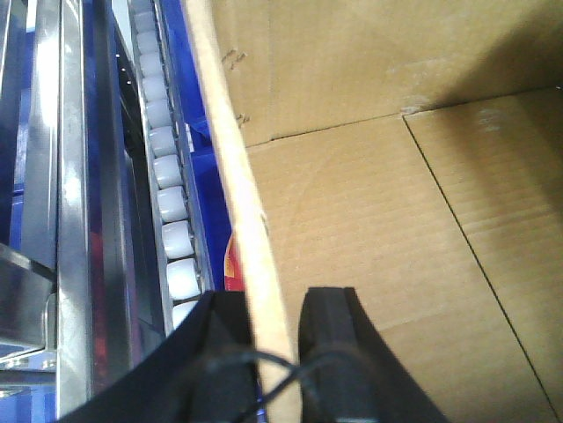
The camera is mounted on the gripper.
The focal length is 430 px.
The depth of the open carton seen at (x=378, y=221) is 31.7 cm.
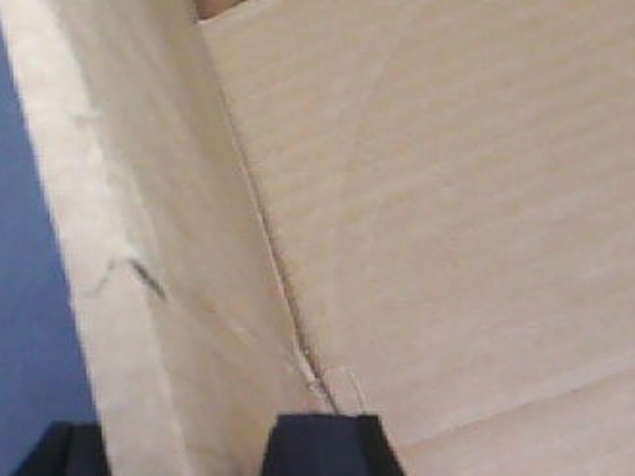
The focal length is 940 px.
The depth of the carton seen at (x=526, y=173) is 30.4 cm.
